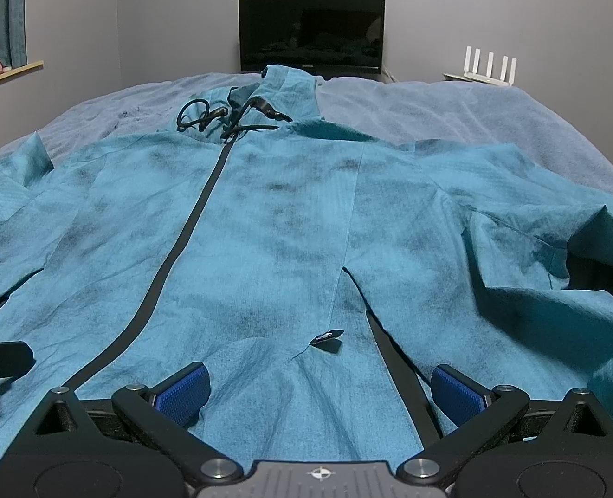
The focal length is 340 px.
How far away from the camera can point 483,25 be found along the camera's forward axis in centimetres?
130.5

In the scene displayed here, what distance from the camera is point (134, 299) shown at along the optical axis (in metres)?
0.268

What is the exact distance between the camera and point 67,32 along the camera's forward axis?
5.009ft

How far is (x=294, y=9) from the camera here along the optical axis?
148.2cm

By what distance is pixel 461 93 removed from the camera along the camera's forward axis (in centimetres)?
69.6

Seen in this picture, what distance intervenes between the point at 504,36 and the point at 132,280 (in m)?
1.865

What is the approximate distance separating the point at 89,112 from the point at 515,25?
1.893 meters

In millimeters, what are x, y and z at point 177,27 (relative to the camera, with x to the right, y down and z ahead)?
(-832, -1450, 1816)

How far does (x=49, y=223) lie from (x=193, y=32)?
200.8cm

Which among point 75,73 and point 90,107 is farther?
point 75,73

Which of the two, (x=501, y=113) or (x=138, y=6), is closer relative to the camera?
(x=501, y=113)

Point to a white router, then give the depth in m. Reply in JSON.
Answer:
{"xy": [490, 68], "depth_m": 1.393}

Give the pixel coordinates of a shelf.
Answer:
[23,69]

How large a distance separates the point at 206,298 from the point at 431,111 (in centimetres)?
63.0

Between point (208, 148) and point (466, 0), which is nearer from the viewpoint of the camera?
point (208, 148)

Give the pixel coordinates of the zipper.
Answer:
(179,249)

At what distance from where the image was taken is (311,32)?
154.3 centimetres

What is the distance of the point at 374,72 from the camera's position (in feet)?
5.200

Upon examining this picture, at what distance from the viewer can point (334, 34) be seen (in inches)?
59.75

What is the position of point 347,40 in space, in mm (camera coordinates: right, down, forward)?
(198, -1049, 1520)

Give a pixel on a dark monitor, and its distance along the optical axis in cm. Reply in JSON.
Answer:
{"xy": [312, 33], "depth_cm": 154.4}
